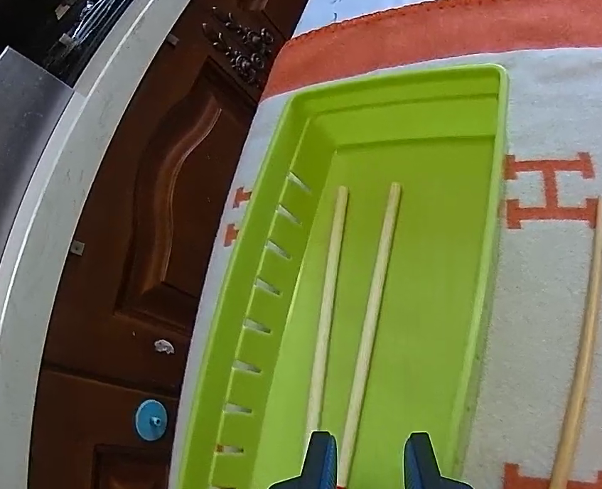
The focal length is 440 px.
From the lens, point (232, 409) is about 19.5 cm away.
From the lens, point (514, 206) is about 19.1 cm away.
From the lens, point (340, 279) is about 22.2 cm away.
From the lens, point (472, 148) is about 21.5 cm away.
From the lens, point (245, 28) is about 52.3 cm away.
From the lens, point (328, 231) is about 24.0 cm away.
